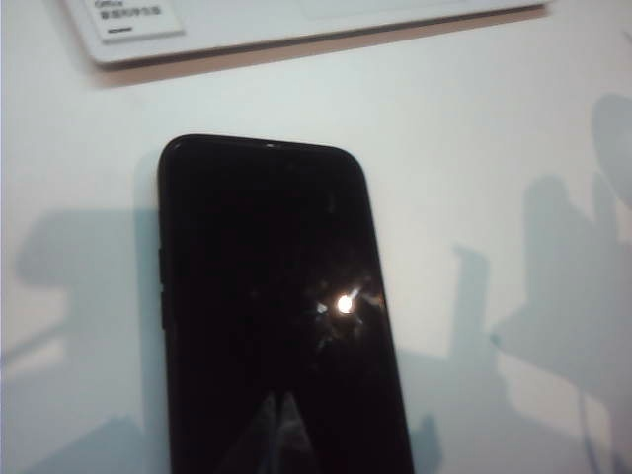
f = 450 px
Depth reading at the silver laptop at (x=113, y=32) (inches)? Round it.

Approximately 6 inches.

